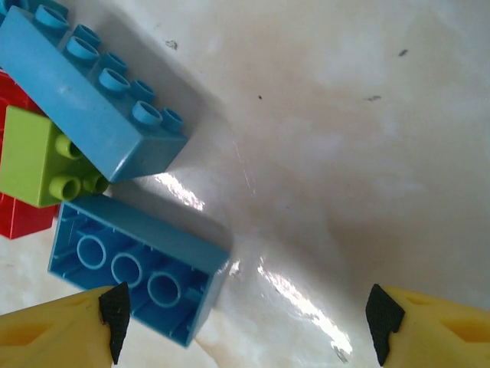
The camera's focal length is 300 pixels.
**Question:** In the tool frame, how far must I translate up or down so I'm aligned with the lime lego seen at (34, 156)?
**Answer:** up by 3.7cm

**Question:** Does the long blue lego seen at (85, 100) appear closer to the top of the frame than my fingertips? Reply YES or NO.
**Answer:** YES

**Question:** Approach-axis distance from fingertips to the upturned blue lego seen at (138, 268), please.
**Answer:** approximately 2.3cm

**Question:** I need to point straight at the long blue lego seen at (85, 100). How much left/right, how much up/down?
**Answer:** left by 5.1cm and up by 5.6cm

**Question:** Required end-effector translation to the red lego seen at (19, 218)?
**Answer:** left by 9.3cm, up by 0.8cm and forward by 3.6cm

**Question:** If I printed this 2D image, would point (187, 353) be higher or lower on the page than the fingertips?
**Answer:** lower

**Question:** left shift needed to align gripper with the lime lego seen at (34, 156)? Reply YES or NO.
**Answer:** YES

